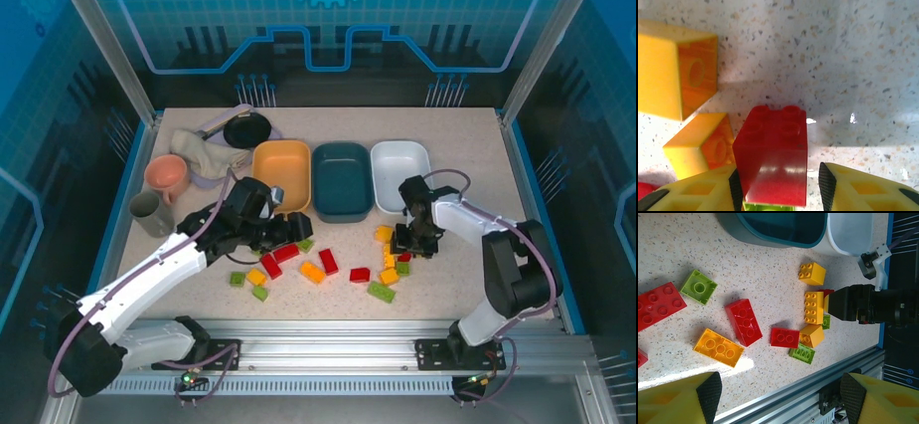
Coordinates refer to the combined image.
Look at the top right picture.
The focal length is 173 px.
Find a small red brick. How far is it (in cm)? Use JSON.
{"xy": [773, 145], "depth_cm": 7.3}
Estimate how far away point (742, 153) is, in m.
0.07
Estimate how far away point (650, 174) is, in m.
0.14
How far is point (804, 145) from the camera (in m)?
0.07
